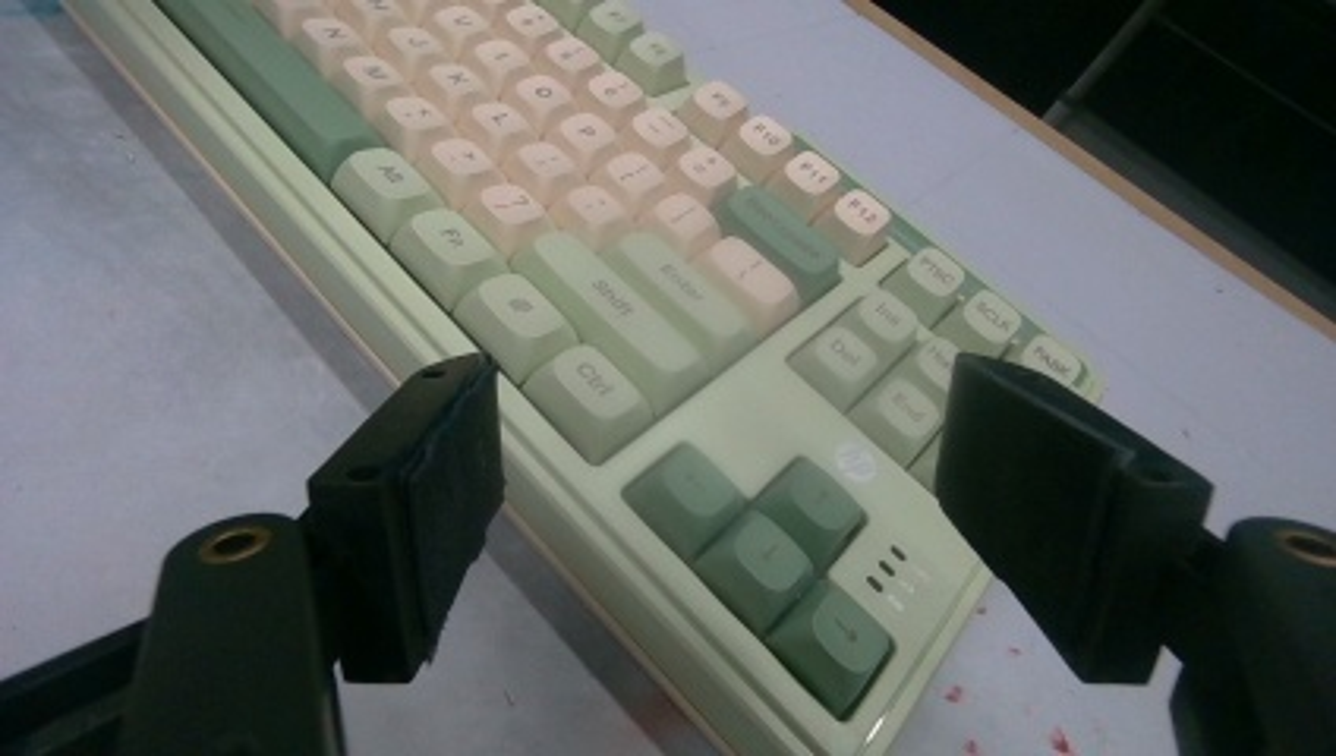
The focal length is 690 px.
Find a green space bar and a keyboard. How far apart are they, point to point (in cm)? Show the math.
Green space bar: at (253, 55), depth ≈ 16.8 cm
Keyboard: at (530, 196), depth ≈ 17.3 cm
Difference in the image plane ≈ 7.6 cm
Depth difference = 17.3 − 16.8 = 0.5 cm
Straight-line distance = √(difference in the image plane² + depth difference²) = √(7.6² + 0.5²) = 7.6 cm
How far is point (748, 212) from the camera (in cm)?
18.5
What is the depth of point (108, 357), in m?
0.139
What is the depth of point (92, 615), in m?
0.113
